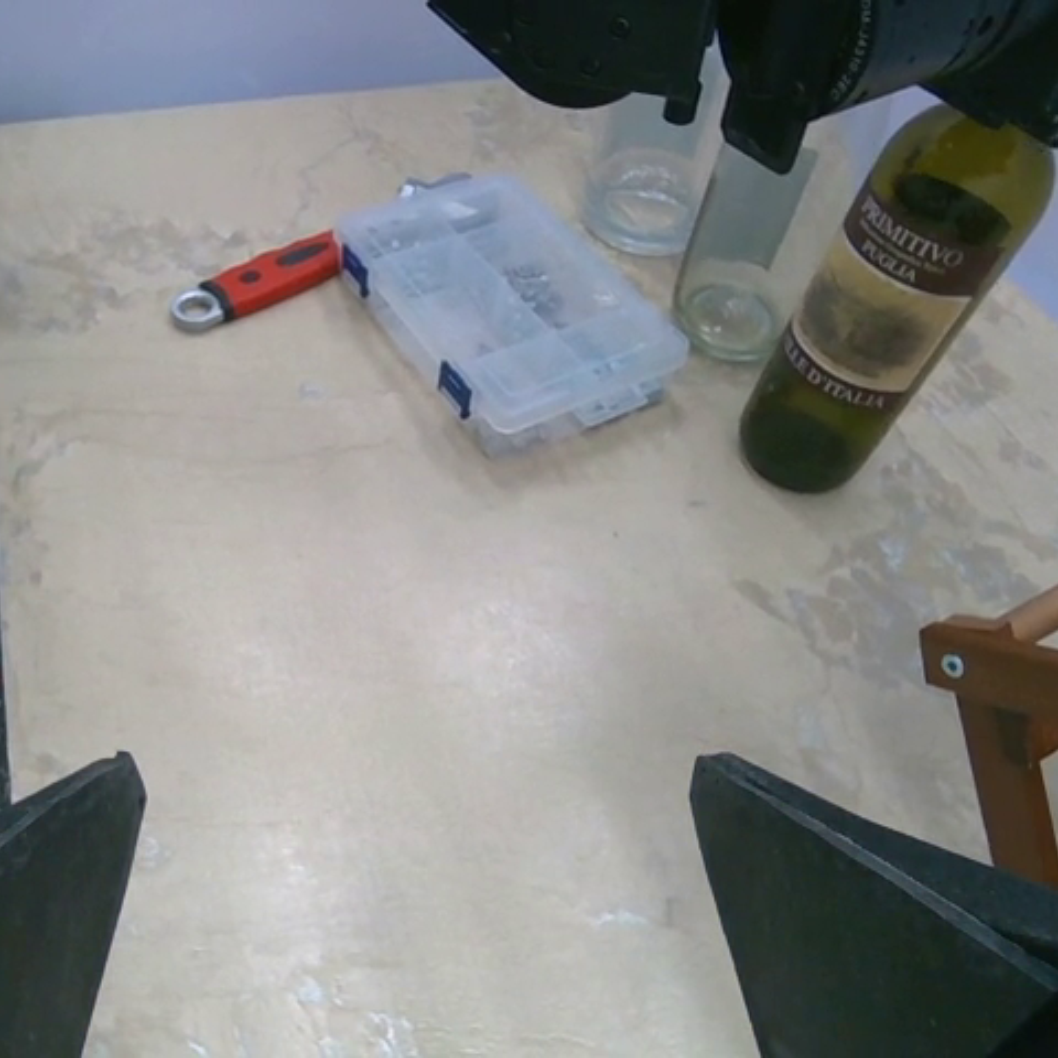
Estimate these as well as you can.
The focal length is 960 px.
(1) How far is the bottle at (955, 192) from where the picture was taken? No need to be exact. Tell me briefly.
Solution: It's about 40 cm away.
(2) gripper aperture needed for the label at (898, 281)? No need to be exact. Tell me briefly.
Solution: About 7 cm, judging by the image.
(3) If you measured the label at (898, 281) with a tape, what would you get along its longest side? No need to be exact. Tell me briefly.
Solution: Looks like 10 cm.
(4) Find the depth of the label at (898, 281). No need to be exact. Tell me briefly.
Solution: About 42 cm.
